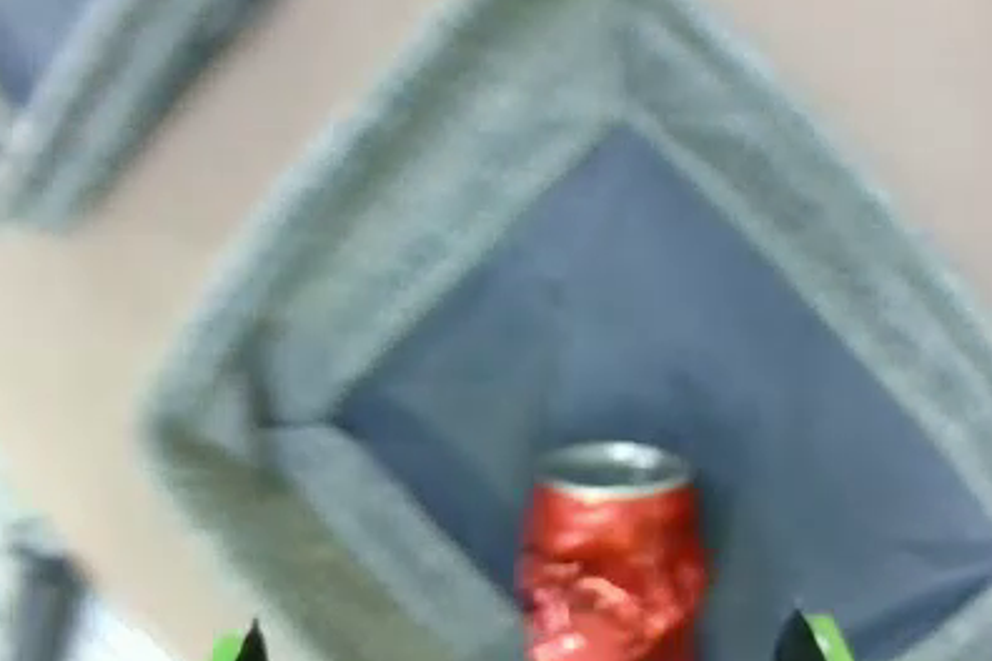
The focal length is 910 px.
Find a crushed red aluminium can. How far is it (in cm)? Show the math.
Position in the image: (612, 562)
Endpoints: (529, 633), (695, 633)
Size in the image = 695 - 529 = 166 px
Actual size ≈ 5.4 cm
Distance = focal length × actual size / size in the image = 910 × 5.4 / 166 = 29.6 cm
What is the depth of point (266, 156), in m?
0.33
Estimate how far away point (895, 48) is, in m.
0.26
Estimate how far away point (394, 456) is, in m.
0.34
